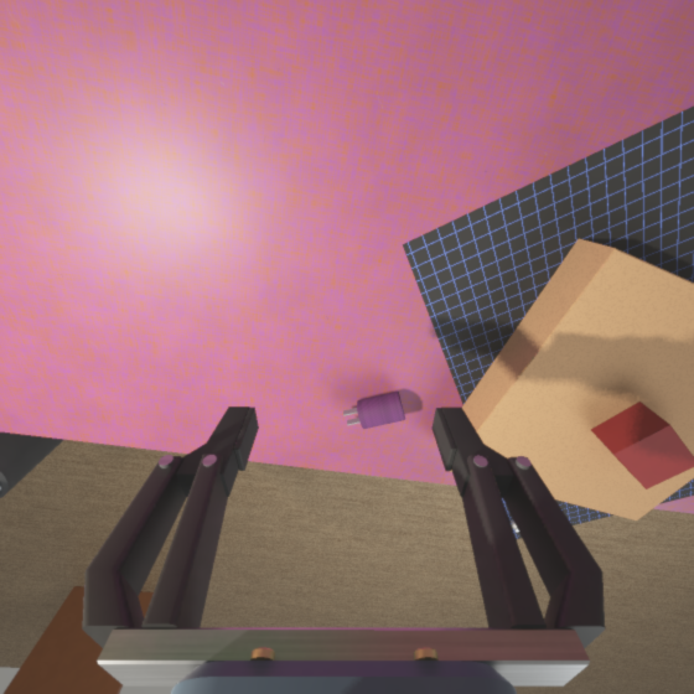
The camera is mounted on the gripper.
Is the block @ (x=645, y=445) left or right of the robot hand?

Right.

Still short of the block @ (x=645, y=445) after the jaws advance 14 cm straight ahead?

Nope.

Estimate how far the charger @ (x=377, y=410) sits to the left or right of the gripper tips. A rough figure will do.

3 cm to the right.

Estimate the gripper-frame move that brings the fingertips to the spot at (x=130, y=84). A rough figure will do.

13 cm to the left, 14 cm up, 14 cm forward.

how far is the hand from the box @ (x=591, y=374) at the finger tips
A rough figure will do.

23 cm.

